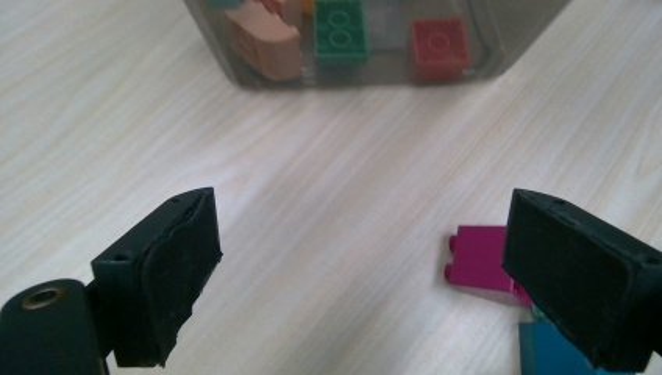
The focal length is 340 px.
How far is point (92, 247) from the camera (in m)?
0.187
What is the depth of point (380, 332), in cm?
17.2
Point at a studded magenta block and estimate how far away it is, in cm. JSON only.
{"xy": [475, 269], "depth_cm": 16.4}
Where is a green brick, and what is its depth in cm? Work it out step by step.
Position in the image: (341, 41)
Edge pixels: (314, 31), (364, 31)
Size in pixels = 364 - 314 = 50 px
Real size ~ 2.6 cm
Distance = focal length * real size / size in pixels = 340 * 2.6 / 50 = 17.7 cm
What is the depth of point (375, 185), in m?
0.202
